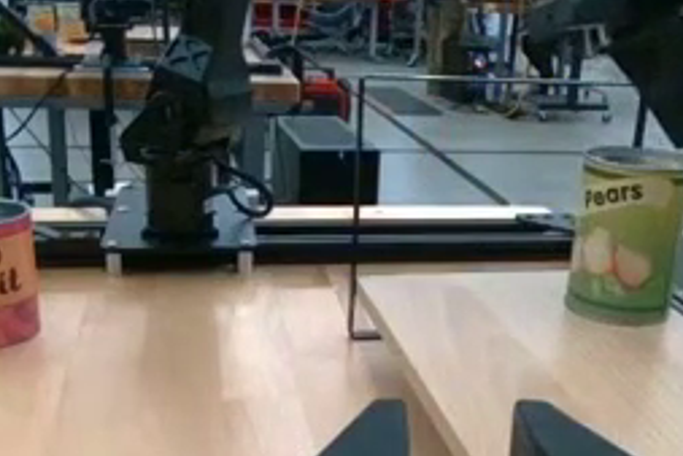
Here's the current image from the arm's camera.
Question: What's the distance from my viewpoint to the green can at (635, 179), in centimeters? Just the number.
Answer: 51.2

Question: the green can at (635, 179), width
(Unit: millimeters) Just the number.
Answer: 61

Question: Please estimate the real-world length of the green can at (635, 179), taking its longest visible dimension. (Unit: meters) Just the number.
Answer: 0.107

